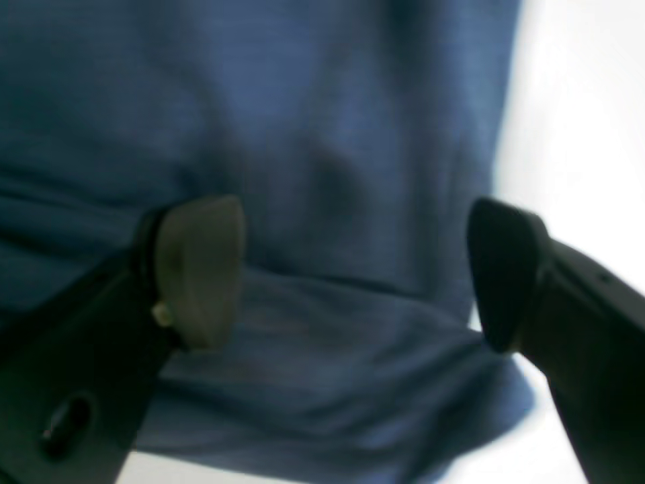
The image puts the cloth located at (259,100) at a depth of 17.2 cm.
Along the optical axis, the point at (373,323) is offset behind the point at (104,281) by 8.5 cm.
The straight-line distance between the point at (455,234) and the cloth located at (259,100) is 11.3 cm.
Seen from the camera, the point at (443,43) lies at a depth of 17.1 cm.
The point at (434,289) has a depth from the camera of 17.6 cm.
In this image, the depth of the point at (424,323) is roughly 15.7 cm.
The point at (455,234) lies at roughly 17.8 cm from the camera.
